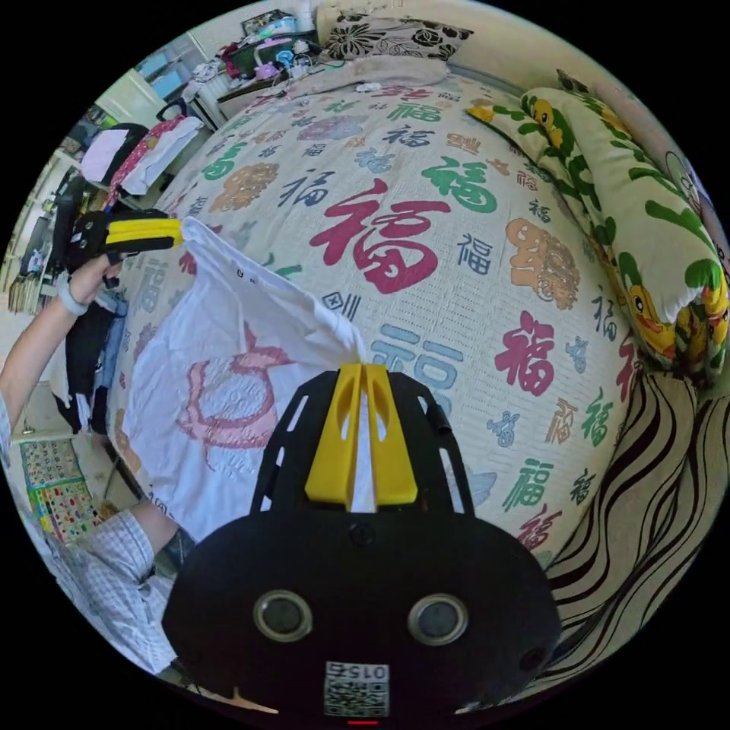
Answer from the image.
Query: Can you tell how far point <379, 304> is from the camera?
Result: 28.6 centimeters
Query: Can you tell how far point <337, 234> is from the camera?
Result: 29.3 centimeters
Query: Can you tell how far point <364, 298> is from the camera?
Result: 28.8 centimeters
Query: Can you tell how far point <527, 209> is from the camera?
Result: 27.4 centimeters
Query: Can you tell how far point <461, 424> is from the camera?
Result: 27.6 centimeters
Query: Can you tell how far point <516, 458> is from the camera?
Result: 27.0 centimeters
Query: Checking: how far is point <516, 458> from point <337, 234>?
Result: 44.7 centimeters
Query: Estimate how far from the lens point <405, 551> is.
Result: 4.1 centimeters
